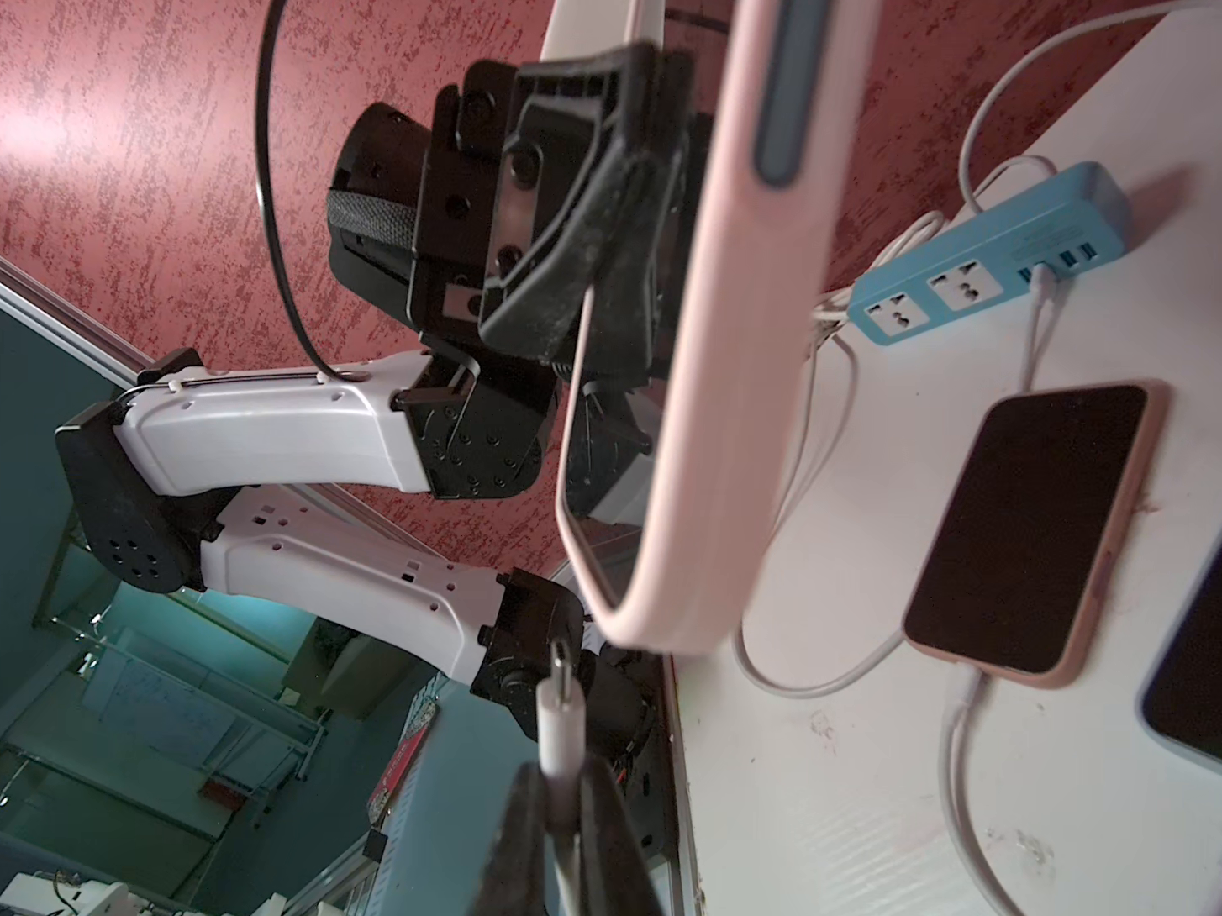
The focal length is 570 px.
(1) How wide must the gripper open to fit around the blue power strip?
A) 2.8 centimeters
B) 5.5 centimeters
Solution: B
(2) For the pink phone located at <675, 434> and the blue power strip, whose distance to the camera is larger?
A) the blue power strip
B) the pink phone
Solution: A
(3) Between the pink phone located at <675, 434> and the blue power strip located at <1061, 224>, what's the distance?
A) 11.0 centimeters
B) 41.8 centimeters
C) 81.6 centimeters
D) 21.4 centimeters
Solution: B
